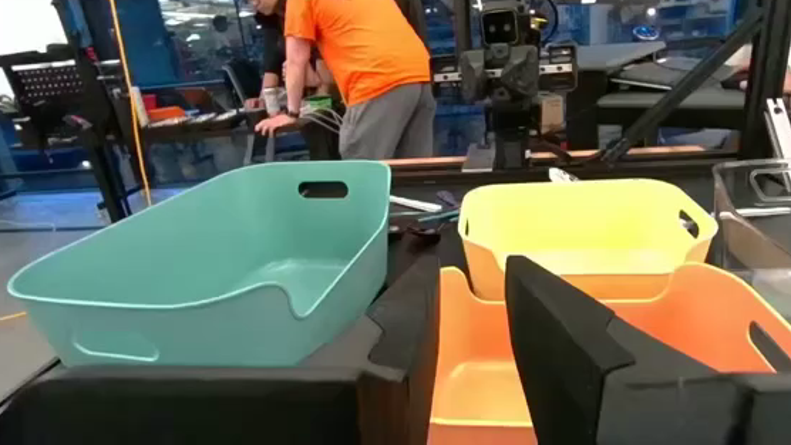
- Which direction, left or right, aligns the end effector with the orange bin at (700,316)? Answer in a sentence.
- That's right.
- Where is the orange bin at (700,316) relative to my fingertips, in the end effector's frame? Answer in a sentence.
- It's 6.7 inches to the right, 4.9 inches down and 6.3 inches forward in the gripper's frame.
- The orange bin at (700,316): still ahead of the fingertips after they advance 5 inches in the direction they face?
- yes
